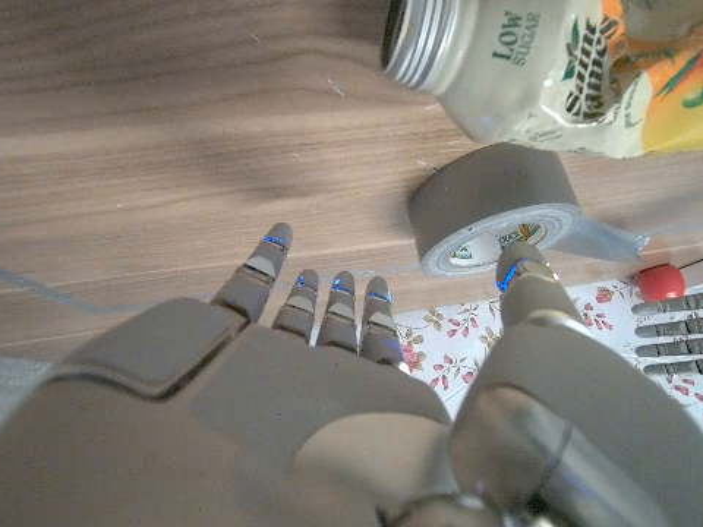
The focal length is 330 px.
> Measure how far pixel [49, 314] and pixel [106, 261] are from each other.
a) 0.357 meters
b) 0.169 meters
b) 0.169 meters
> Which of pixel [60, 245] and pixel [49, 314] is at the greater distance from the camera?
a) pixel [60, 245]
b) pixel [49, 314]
b) pixel [49, 314]
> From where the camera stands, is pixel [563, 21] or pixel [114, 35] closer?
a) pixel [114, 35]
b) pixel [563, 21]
b) pixel [563, 21]
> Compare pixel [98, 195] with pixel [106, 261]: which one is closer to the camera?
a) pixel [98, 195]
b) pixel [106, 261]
a) pixel [98, 195]
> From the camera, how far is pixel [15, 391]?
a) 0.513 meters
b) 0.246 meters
a) 0.513 meters
